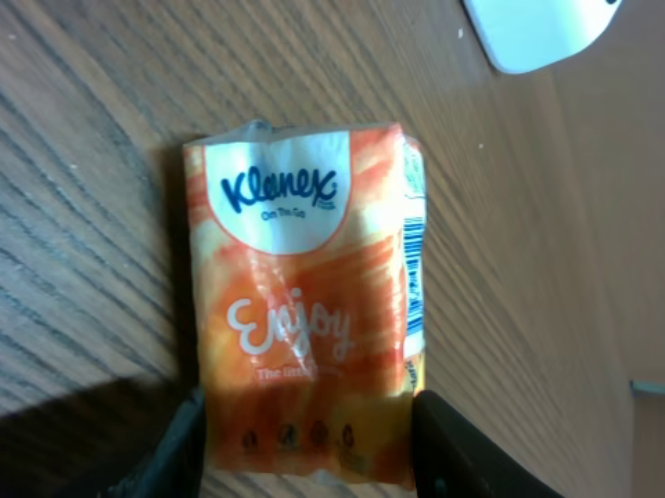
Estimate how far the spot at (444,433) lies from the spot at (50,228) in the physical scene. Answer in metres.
roughly 0.083 meters
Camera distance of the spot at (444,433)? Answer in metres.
Looks like 0.074 meters.
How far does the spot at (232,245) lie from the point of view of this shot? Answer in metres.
Maybe 0.093 meters.
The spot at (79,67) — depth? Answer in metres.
The camera is 0.092 meters from the spot at (79,67).
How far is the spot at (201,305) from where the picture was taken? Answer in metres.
Somewhere near 0.095 meters.
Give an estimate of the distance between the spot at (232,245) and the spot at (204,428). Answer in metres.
Somewhere around 0.038 meters.
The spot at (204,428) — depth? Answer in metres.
About 0.092 meters.
